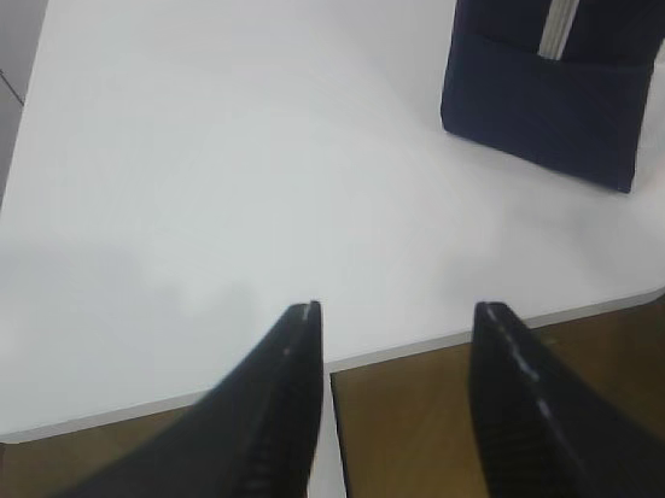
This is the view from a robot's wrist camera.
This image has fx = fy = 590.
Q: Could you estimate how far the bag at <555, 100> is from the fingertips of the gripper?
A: 0.29 metres
